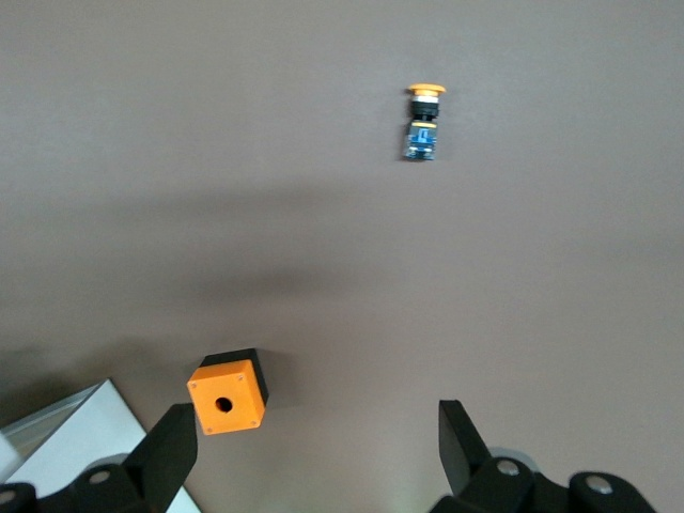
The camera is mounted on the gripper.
What is the depth value of pixel (652, 304) (mm)? Answer in JSON.
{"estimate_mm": 519}

pixel (553, 153) further than 1100mm from cam
Answer in JSON.
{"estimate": false}

i need the depth for pixel (616, 233)
Answer in mm. Answer in JSON.
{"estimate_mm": 495}

Along the viewing direction, how far away is pixel (615, 242) (mm)? Answer in JSON.
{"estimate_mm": 498}

Quick check: how far is pixel (615, 242) from pixel (652, 304) (mm)? Answer in JSON.
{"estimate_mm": 102}

